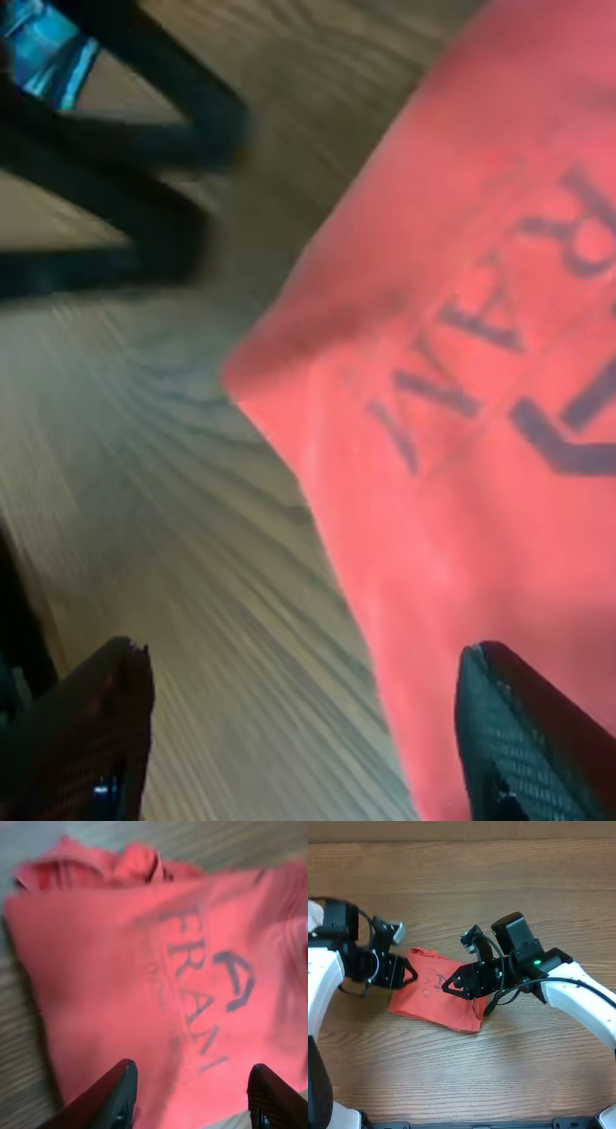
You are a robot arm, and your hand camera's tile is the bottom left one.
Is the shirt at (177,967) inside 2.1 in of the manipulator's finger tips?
No.

